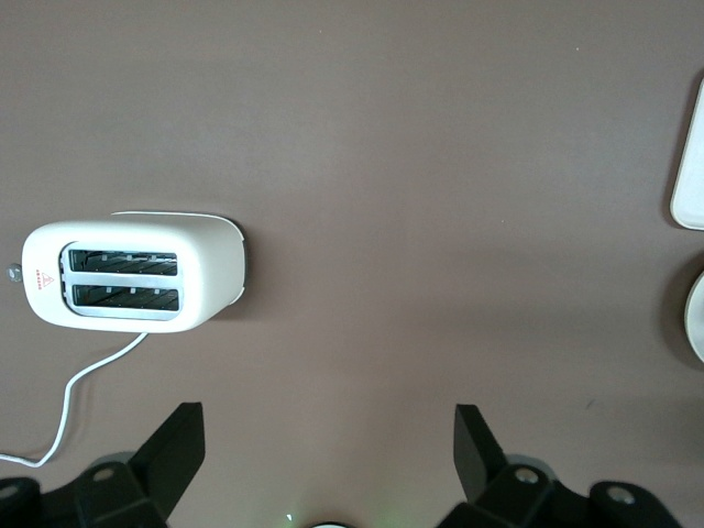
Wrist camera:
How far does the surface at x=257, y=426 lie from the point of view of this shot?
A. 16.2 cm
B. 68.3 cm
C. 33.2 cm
B
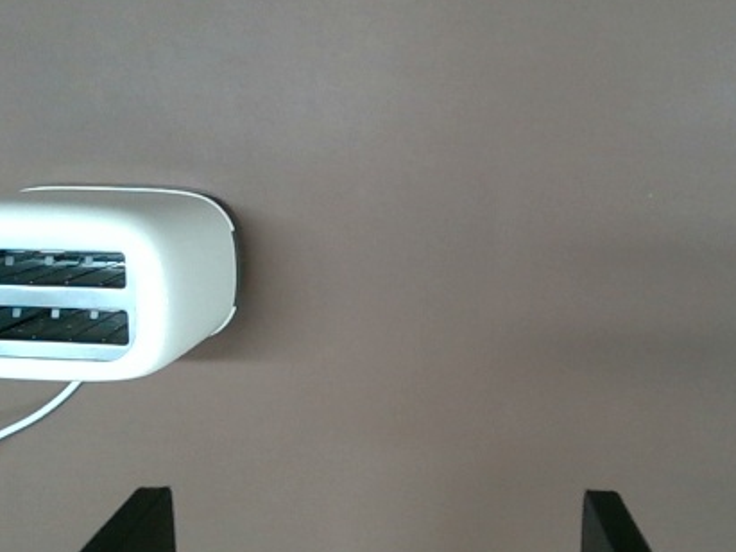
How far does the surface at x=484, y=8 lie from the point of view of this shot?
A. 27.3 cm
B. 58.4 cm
B
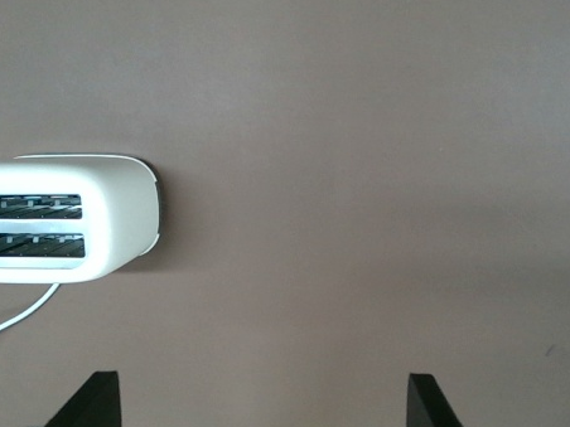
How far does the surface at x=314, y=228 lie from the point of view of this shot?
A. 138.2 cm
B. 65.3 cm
B
